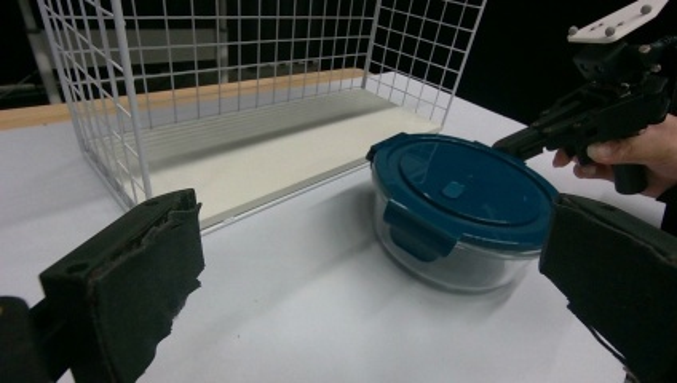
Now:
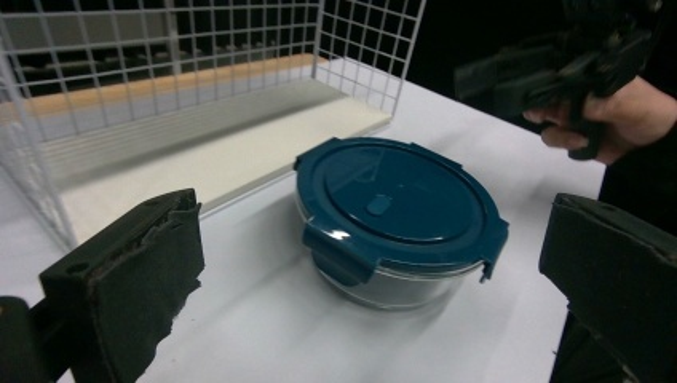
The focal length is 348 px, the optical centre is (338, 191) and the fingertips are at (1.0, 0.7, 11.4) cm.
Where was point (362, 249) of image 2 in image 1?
[443, 224]
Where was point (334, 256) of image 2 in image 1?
[414, 231]
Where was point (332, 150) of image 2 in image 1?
[403, 143]
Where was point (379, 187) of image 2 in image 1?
[451, 175]
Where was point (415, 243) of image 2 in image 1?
[491, 224]
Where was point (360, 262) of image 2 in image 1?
[441, 236]
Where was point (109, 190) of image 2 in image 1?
[179, 178]
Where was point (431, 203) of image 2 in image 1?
[501, 193]
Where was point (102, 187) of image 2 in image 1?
[173, 175]
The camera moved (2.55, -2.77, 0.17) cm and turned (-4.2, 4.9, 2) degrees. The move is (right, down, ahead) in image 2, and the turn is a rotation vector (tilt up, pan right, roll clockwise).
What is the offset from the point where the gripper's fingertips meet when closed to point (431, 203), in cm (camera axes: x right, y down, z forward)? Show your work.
Same point in image 1: (501, 193)
Lens distortion: small
Without the rotation = (501, 193) rotated by (4.2, -4.9, -2) degrees = (466, 163)
Disparity in y = 163 - 203 = -40 px
Pixels from centre = 163 - 191 = -28 px
Depth = (focal length * move down - pixels from centre * move ahead) / disparity = (348 * (-2.77) - (-28) * 0.17) / (-40) = (-963.96 - (-4.76)) / (-40) = -959.2 / (-40) = 24.0 cm
Right of the camera = (x - centre x) * depth / focal length = (431 - 338) * 24.0 / 348 = 6.4 cm
Down from the camera = (y - centre y) * depth / focal length = (203 - 191) * 24.0 / 348 = 0.8 cm
From the fingertips = (right, down, depth) - fingertips = (6.4, 0.8, 24.0) - (1.0, 0.7, 11.4) = (5.4, 0.1, 12.6) cm
Between the fingers? no
